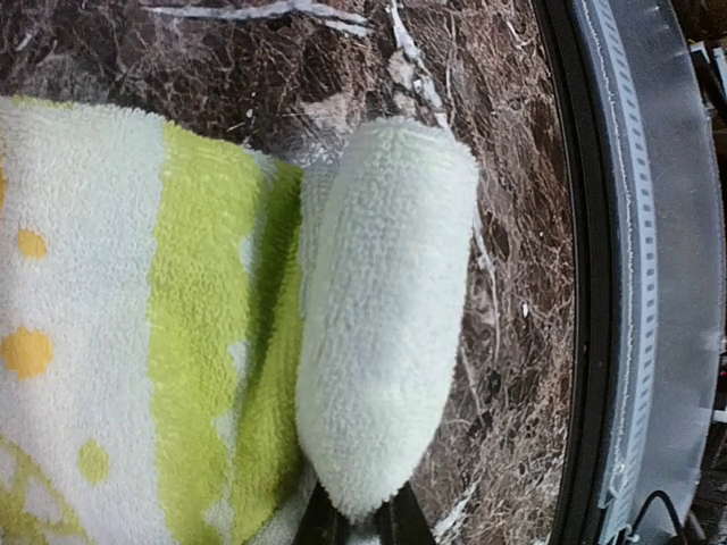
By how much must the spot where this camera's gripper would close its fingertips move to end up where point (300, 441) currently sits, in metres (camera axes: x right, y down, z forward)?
(-0.014, -0.019, -0.016)

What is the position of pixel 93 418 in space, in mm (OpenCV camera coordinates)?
(-50, 28, 60)

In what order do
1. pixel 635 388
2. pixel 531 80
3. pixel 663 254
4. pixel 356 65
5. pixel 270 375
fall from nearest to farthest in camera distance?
1. pixel 270 375
2. pixel 356 65
3. pixel 531 80
4. pixel 635 388
5. pixel 663 254

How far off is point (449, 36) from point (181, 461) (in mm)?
164

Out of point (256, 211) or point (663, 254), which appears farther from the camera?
point (663, 254)

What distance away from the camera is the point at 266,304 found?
0.081 meters

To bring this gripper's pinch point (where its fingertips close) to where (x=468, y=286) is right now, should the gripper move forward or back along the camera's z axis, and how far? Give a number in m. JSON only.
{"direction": "forward", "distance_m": 0.041}

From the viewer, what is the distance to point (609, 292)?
188 millimetres

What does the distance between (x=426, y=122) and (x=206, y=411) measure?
0.361 feet

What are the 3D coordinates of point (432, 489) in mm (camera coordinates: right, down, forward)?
(29, 80, 127)

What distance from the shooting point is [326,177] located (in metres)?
0.076

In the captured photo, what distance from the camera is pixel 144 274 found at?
2.60 inches

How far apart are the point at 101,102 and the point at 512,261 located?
14.8cm

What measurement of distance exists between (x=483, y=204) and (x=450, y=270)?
0.256ft

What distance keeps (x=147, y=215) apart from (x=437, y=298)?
55mm

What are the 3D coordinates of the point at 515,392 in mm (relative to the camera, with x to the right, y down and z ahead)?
(67, 49, 147)

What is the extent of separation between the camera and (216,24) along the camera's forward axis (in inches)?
3.57

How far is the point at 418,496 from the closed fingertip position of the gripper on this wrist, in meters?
0.046

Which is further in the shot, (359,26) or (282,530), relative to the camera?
(359,26)

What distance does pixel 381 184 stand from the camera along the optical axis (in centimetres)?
6.5

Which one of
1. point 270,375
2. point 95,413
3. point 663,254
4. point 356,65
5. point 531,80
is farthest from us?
point 663,254

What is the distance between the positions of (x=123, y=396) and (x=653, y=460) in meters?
0.389

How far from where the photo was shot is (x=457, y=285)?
0.071m

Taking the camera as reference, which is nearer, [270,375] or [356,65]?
[270,375]

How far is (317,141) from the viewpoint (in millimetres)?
106

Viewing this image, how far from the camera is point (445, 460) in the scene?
5.09 inches

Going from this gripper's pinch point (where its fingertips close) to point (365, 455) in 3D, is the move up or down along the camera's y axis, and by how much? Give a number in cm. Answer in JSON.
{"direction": "up", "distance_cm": 1.9}
